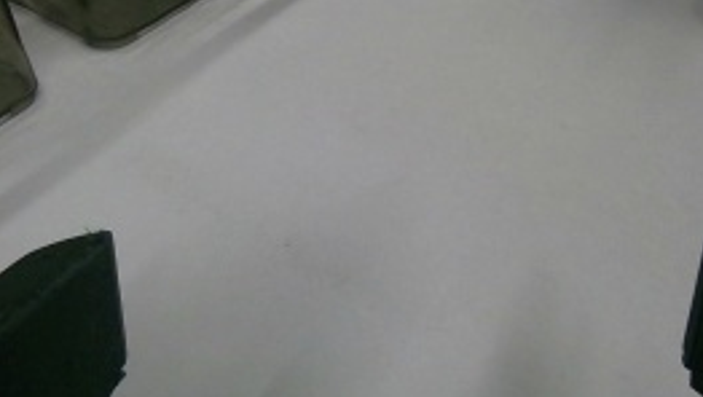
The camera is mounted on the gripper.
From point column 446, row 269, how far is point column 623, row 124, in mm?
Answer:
94 mm.
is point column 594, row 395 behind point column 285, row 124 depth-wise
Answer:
No.
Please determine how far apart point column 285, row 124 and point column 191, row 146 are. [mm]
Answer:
30 mm.
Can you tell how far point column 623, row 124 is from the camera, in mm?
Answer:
202 mm.
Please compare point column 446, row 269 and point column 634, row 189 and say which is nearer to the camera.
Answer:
Point column 446, row 269.
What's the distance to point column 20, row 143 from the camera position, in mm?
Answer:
172 mm.
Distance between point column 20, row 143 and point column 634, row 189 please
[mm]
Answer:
187 mm.
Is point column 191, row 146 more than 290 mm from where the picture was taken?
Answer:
No.
